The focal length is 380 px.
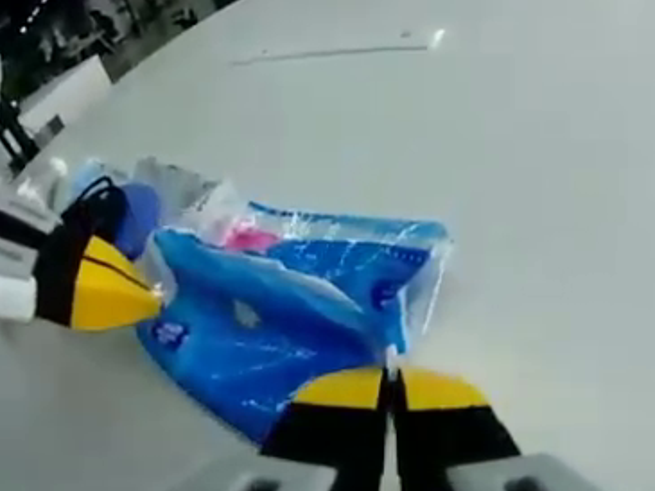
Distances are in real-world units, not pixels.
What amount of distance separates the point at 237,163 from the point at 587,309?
0.814ft

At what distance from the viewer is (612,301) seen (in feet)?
0.403

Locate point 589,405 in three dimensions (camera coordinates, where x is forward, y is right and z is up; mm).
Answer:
(104, 91, -63)

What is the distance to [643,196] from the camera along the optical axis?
14.4cm

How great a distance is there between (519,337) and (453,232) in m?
0.064

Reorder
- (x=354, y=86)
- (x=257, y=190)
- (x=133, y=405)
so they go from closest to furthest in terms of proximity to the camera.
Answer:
(x=133, y=405) → (x=257, y=190) → (x=354, y=86)

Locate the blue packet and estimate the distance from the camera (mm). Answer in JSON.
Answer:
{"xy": [289, 305], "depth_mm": 143}

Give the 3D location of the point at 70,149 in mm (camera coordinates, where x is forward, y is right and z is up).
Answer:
(501, -431, 139)

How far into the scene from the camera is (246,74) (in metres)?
0.413

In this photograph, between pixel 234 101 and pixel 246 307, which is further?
pixel 234 101

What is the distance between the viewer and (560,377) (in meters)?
0.115

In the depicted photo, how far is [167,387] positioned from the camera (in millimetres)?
170

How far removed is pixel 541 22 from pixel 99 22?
5.913 meters

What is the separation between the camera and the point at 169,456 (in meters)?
0.145

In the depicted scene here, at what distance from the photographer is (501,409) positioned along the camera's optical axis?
0.387 feet

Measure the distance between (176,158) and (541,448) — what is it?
341mm

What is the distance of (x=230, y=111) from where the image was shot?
0.349 metres

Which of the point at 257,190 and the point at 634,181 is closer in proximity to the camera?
the point at 634,181
